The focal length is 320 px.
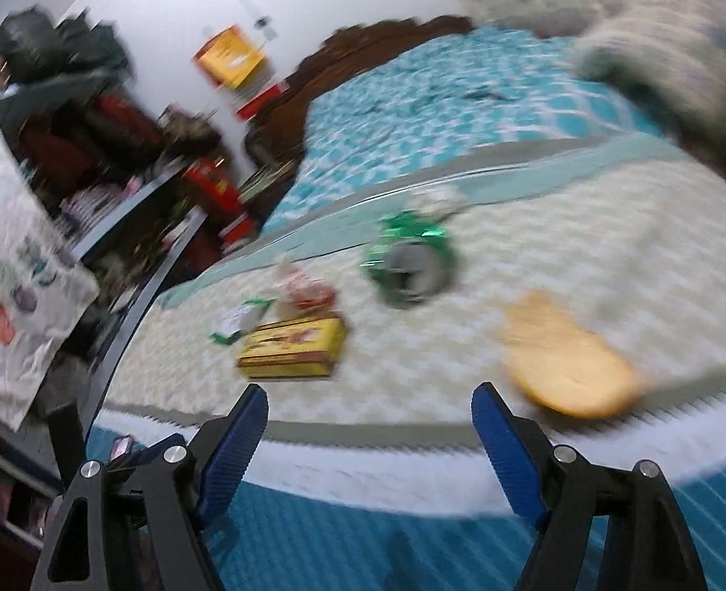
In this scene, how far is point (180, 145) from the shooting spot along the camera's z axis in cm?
165.2

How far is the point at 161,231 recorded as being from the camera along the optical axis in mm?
1558

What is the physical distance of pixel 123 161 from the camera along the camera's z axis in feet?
4.215

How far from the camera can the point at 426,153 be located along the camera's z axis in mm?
652

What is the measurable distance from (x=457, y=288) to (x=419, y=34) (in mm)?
2149

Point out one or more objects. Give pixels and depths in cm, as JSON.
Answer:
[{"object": "orange peel", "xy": [569, 366], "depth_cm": 15.7}, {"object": "crushed green can", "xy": [412, 261], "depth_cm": 28.0}, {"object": "yellow box", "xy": [294, 348], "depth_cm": 29.4}]

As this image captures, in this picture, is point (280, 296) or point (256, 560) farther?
point (280, 296)

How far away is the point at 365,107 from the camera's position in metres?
1.459

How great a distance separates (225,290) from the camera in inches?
21.83

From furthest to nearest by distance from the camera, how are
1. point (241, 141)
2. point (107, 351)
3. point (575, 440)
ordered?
point (241, 141) > point (107, 351) > point (575, 440)

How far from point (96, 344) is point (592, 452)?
1359mm

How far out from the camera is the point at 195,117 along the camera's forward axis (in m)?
1.784

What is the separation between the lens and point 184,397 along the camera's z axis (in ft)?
1.231

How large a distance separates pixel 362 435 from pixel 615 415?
17.0cm

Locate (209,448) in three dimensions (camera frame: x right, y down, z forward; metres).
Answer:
(-0.043, 0.041, 0.075)

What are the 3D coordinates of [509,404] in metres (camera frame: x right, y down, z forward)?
(0.091, 0.067, 0.178)

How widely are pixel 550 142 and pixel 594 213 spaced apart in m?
0.207

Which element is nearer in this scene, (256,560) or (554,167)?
(256,560)
